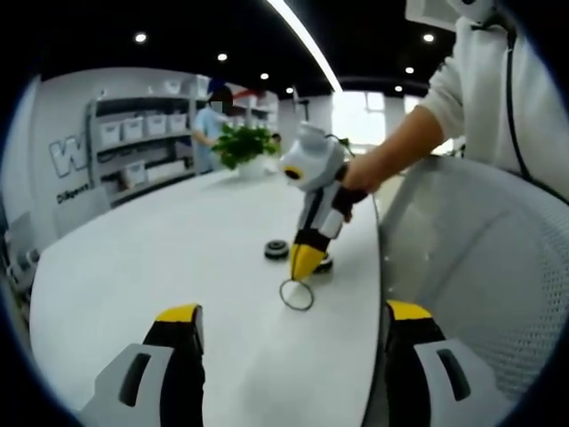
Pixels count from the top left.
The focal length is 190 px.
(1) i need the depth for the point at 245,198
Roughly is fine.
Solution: 63 cm
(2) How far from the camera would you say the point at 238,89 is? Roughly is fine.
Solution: 344 cm
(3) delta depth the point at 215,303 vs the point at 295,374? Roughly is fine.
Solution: 8 cm
